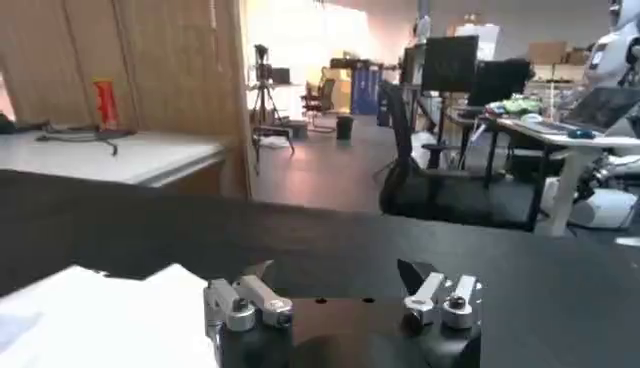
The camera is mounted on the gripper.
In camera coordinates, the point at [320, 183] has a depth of 3.41 m.
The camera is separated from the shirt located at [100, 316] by 0.34 m.
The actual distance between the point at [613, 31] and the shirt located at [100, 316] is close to 3.20 m.
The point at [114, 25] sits 1.40 m from the camera.
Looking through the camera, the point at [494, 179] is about 3.39 m away.
